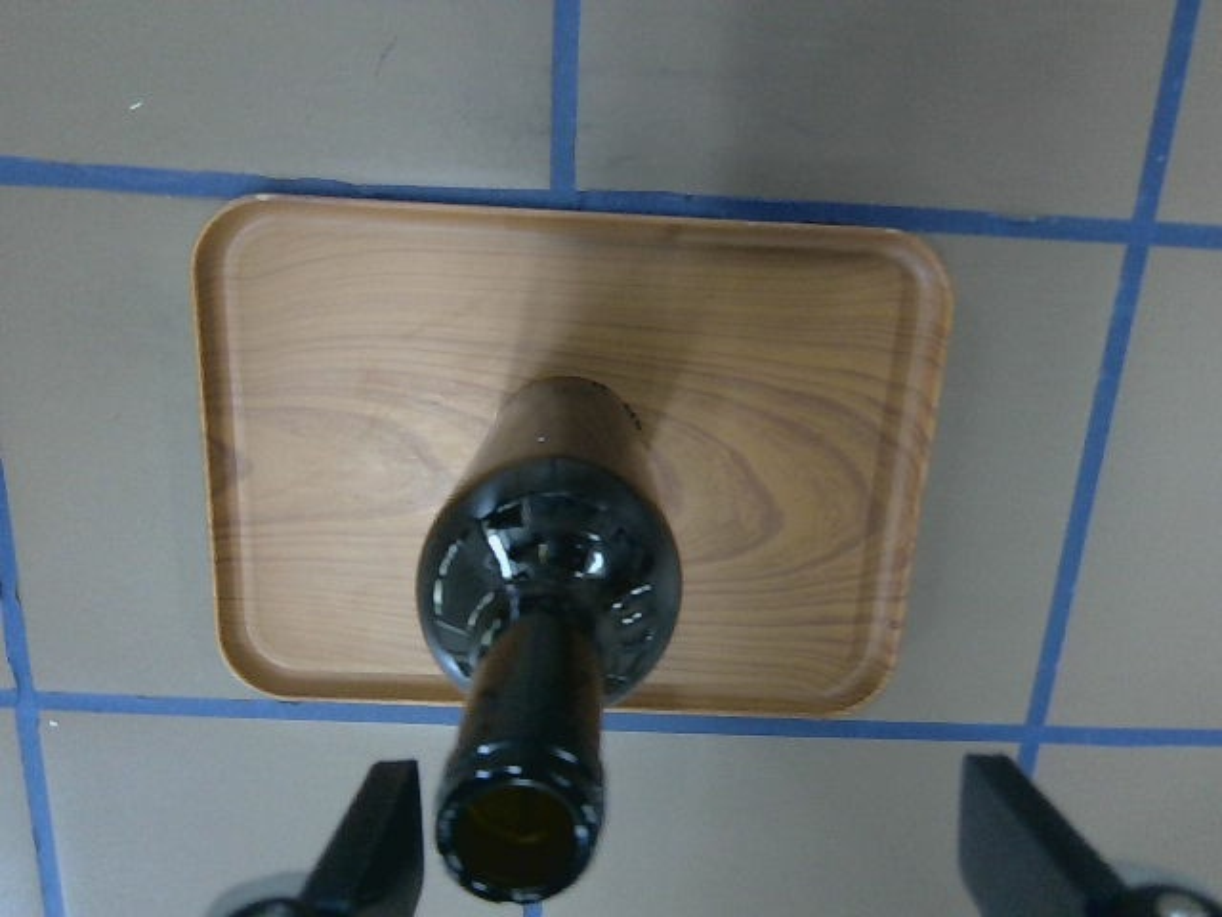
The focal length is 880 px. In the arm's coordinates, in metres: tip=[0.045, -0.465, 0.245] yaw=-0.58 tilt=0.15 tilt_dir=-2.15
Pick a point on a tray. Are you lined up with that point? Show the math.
Tray: pixel (371, 329)
Going straight down, the gripper lands at: (663, 612)
Offset right in the picture: about -0.118 m
Offset up in the picture: about 0.056 m
Picture right, in the arm's axes = (cos(yaw), sin(yaw)) = (cos(-0.58), sin(-0.58)) = (0.836, -0.548)
Picture up, in the arm's axes = (-sin(yaw), cos(yaw)) = (0.548, 0.836)
Move = offset right * picture right + offset up * picture up = -0.118 * (0.836, -0.548) + 0.056 * (0.548, 0.836) = (-0.068, 0.111) m
Goal = tip + move = (0.045, -0.465) + (-0.068, 0.111) = (-0.023, -0.354) m
Distance to move = sqrt((-0.068)^2 + 0.111^2) = 0.130 m
Lined up (within 0.02 m)? 0.130 >= 0.02, so no
